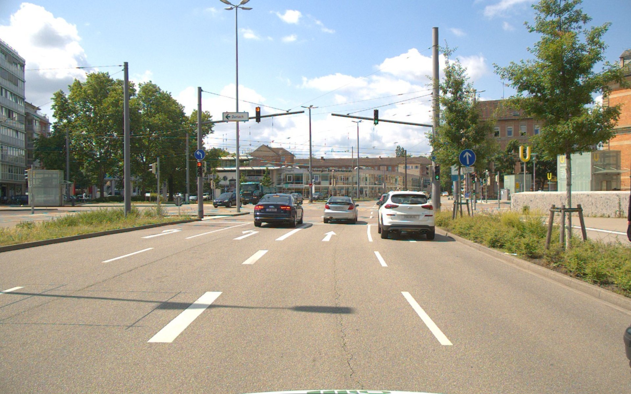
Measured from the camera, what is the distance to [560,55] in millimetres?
11079

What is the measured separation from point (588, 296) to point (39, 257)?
11.2m

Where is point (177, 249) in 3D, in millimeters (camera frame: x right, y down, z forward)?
(-3824, 1419, 14224)

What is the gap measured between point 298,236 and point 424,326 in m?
12.8

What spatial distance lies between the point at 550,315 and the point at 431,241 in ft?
36.2

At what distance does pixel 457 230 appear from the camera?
65.9 feet

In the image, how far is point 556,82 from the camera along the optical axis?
1119 cm

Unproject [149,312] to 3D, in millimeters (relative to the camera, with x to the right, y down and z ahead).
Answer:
(-2182, 1446, 6772)

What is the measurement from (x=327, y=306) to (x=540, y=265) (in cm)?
574

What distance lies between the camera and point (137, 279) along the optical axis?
9.33m

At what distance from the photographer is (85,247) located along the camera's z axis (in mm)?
14152

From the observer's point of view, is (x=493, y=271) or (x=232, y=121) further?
(x=232, y=121)

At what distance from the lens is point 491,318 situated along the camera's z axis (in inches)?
266

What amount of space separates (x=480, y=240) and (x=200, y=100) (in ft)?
64.9

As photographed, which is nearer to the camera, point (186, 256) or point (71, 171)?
point (186, 256)

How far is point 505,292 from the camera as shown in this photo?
8.62 metres

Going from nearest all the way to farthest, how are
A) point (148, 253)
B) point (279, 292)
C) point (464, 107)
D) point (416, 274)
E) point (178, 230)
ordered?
point (279, 292) → point (416, 274) → point (148, 253) → point (178, 230) → point (464, 107)

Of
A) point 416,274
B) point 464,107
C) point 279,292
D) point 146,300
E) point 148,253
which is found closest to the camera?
point 146,300

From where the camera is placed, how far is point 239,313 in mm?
6842

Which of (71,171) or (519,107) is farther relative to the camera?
(71,171)

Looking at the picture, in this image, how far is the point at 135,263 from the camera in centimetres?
1132

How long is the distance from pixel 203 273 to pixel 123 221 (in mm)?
13407

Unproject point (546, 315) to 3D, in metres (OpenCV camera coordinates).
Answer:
(2.98, 1.53, 7.01)
